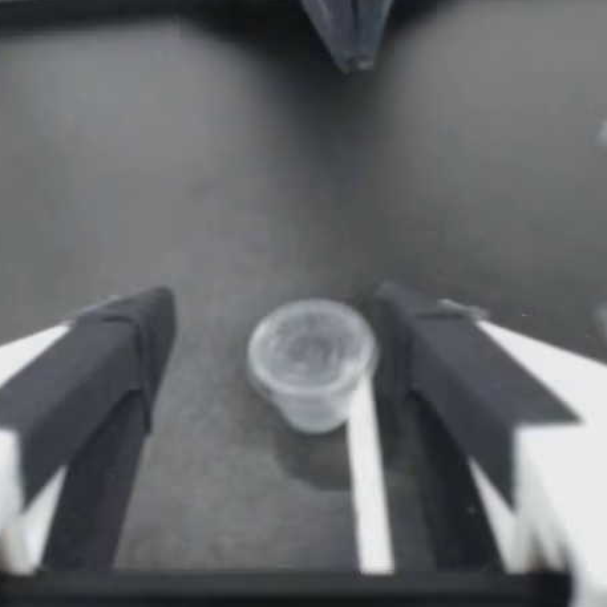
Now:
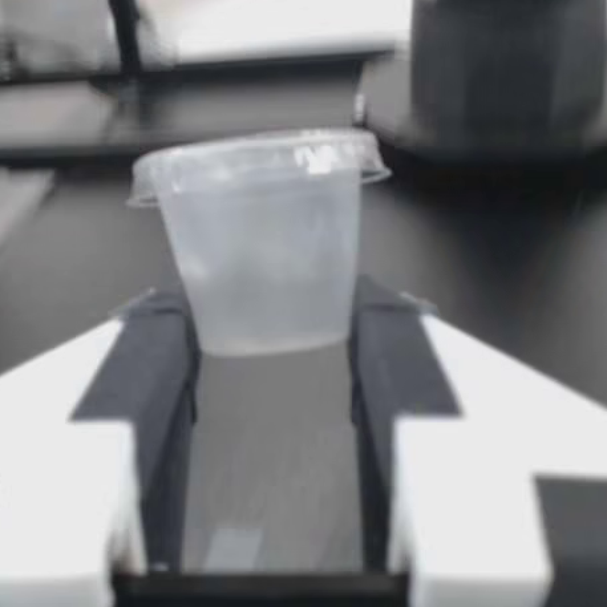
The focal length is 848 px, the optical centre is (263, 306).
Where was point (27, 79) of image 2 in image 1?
out of view
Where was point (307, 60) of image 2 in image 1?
out of view
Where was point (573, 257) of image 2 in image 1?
[382, 79]
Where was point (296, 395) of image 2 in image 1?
[142, 235]
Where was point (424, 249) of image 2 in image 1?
[248, 85]
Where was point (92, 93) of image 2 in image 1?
out of view
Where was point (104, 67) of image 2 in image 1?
out of view
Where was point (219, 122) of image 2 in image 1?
out of view
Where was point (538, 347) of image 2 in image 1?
[354, 166]
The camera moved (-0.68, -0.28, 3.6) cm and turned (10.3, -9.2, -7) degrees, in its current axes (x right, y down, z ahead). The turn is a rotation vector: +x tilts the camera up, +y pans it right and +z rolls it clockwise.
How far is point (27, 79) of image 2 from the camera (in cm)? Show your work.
Match in image 1: out of view, so can't triangulate
Depth: about 83.4 cm
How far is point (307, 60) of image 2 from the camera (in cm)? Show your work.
Match in image 1: out of view, so can't triangulate
Depth: about 75.6 cm
